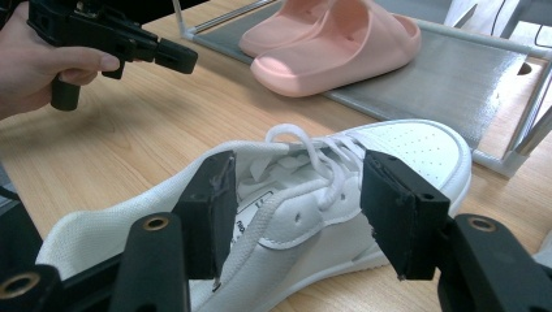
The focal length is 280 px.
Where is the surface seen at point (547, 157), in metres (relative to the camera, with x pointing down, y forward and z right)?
(0.003, 0.263, 0.255)

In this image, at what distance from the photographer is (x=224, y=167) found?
88 millimetres

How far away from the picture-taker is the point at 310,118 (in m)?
0.316

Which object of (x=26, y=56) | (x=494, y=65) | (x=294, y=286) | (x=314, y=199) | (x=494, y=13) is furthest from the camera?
(x=494, y=13)

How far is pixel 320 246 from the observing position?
0.493ft

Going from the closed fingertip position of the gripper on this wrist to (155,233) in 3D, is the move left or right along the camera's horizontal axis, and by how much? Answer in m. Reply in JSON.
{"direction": "left", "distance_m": 0.036}

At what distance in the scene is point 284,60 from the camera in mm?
338

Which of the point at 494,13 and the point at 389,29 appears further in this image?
the point at 494,13

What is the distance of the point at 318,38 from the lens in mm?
387

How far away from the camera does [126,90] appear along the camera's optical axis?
0.372 m

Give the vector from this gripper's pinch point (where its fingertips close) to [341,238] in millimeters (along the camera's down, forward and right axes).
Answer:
(38, 39, 27)

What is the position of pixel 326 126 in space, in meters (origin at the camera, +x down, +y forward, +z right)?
(-0.031, 0.306, 0.055)

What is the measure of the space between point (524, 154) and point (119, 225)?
296mm

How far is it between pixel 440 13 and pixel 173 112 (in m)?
1.654

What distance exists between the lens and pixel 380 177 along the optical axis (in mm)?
87

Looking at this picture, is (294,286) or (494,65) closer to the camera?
(294,286)

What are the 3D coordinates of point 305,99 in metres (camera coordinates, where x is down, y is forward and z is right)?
(-0.067, 0.341, 0.036)

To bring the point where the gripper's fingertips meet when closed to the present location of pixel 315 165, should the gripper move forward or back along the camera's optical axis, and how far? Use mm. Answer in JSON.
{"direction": "forward", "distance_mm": 43}

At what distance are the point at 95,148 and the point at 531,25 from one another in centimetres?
230.6

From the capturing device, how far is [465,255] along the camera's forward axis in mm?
60

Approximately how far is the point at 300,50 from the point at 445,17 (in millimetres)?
1518

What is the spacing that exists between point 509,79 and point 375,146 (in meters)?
0.290

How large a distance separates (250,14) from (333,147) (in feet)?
1.479

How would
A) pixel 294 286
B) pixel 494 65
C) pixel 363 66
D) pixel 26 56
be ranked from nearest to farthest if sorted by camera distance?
pixel 294 286 → pixel 26 56 → pixel 363 66 → pixel 494 65

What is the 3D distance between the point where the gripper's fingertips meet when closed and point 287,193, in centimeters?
1.2

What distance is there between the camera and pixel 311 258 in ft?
0.506

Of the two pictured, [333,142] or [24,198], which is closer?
[333,142]
